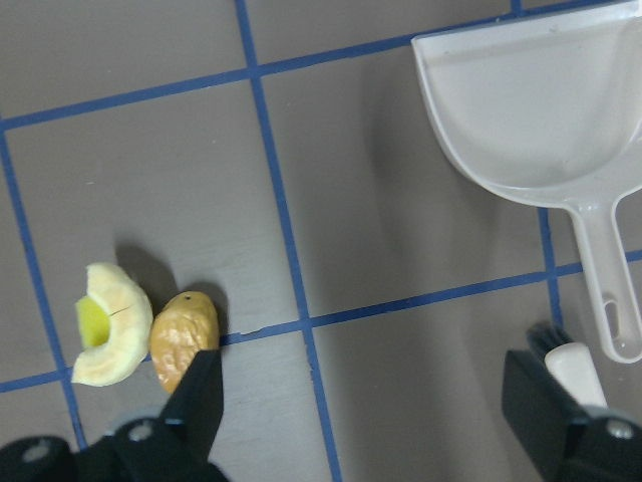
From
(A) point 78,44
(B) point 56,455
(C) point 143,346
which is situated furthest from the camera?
(A) point 78,44

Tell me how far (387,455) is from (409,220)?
8.97 inches

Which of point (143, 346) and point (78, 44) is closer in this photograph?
point (143, 346)

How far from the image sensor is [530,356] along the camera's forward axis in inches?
5.15

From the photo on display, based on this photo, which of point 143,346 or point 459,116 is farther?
point 459,116

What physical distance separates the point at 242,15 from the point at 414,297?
302mm

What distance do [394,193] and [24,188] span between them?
1.118 feet

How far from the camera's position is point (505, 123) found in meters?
0.424

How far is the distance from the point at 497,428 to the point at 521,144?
0.892 ft

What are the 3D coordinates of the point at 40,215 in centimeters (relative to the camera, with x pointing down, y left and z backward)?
(-2.2, 26.2, -42.7)

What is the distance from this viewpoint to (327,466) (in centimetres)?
44.8

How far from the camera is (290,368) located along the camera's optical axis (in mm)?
442

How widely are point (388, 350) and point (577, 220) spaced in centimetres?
19.9

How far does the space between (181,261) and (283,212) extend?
0.106 meters

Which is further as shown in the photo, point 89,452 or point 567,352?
point 567,352

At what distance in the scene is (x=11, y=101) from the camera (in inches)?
16.53

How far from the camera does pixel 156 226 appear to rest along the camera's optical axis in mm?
429

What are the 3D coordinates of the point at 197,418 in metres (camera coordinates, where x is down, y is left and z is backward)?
(0.042, 0.030, -0.110)

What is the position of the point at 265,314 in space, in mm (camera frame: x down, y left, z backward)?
(71, 57, -437)

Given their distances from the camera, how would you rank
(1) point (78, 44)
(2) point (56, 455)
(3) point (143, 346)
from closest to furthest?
(2) point (56, 455), (3) point (143, 346), (1) point (78, 44)

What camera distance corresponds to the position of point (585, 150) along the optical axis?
1.414ft

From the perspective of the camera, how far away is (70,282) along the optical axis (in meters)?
0.432

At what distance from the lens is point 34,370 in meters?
0.437
